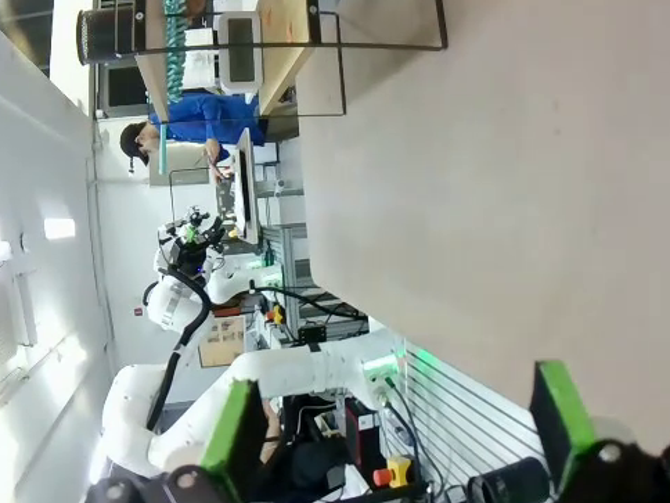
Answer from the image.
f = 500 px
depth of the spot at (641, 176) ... 0.30 metres
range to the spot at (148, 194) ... 4.99 metres
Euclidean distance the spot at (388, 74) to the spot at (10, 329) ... 3.40 metres
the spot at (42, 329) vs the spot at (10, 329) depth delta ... 0.55 metres
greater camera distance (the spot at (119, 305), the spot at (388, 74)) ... the spot at (119, 305)
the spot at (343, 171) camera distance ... 1.01 metres
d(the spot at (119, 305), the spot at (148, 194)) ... 1.24 metres
